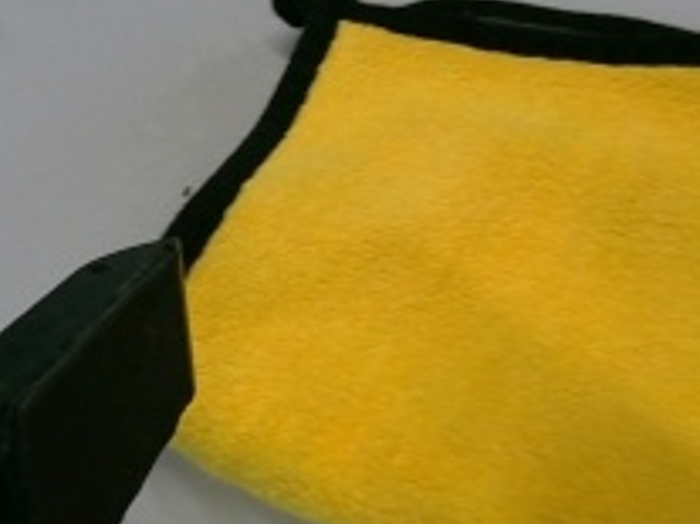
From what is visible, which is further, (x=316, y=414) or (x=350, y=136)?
(x=350, y=136)

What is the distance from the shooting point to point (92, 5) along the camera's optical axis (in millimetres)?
305

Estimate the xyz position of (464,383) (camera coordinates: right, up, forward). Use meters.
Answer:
(0.026, -0.027, 0.161)

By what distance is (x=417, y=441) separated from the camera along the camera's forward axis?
0.512ft

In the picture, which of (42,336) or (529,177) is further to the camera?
(529,177)

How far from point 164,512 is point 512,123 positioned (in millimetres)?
129

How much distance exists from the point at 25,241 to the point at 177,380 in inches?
6.52

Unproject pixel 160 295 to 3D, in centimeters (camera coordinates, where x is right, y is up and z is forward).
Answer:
(-2.1, -0.4, 8.8)

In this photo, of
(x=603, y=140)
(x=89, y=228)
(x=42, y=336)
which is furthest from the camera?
(x=89, y=228)

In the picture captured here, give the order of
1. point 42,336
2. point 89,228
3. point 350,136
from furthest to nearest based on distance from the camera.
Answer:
point 89,228 > point 350,136 > point 42,336

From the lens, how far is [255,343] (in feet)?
0.58

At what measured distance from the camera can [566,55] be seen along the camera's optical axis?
0.673ft

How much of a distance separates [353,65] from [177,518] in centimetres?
13.3

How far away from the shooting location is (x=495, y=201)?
18.3 cm

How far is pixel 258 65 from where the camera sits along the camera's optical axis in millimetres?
258

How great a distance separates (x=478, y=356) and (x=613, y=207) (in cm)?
5.1

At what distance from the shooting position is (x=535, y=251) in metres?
0.17

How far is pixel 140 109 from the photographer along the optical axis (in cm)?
26.0

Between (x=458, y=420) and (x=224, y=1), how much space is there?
0.655 feet

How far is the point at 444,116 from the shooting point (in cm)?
20.5

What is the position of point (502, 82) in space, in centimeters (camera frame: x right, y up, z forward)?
(4.4, 5.2, 20.6)

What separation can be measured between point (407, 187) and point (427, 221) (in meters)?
0.01
